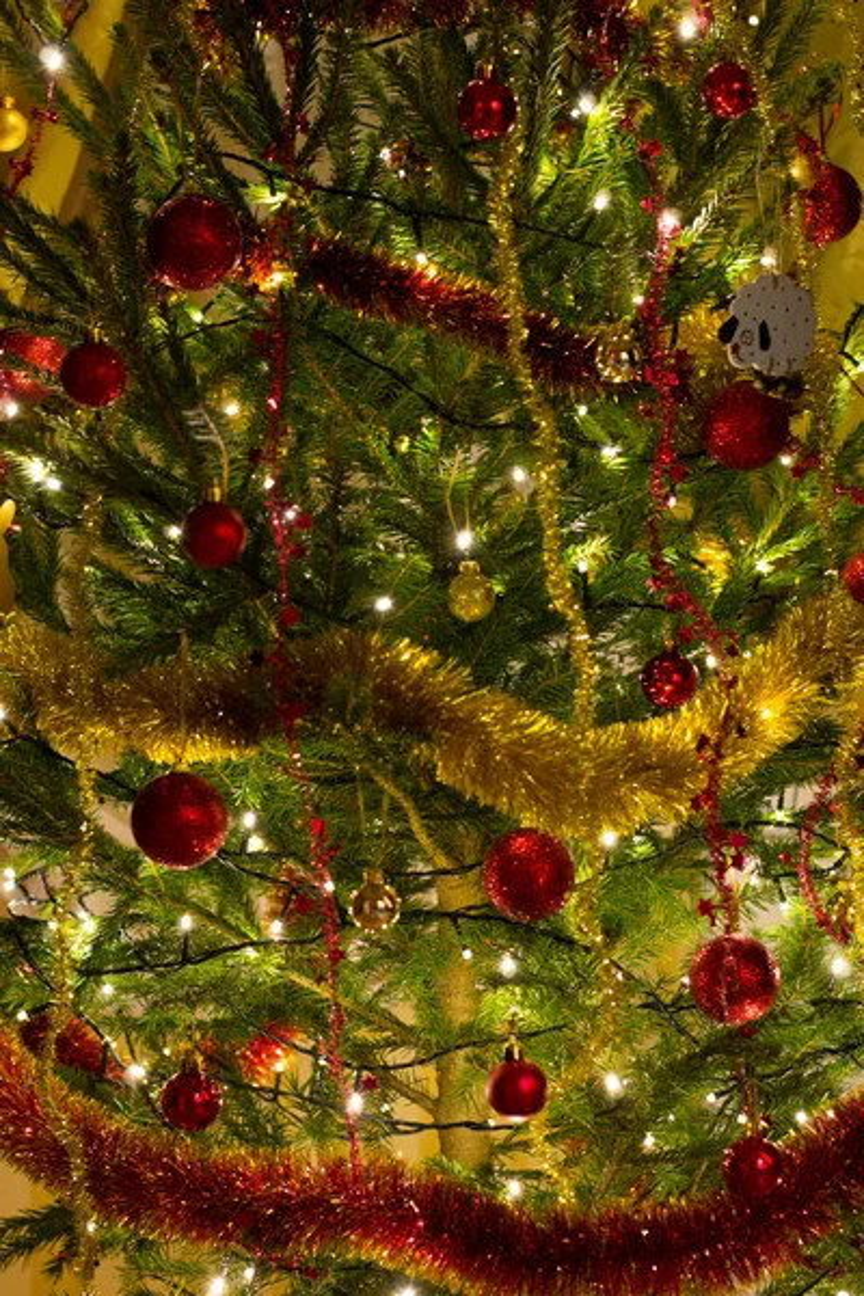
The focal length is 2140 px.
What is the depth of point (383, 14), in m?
1.61
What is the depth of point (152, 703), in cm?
133.9
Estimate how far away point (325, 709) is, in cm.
132.5
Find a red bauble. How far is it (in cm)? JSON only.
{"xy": [180, 819], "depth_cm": 129.7}
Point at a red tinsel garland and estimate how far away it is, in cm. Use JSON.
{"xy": [443, 307], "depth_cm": 144.9}
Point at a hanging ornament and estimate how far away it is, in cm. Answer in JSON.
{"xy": [770, 327], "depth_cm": 144.1}
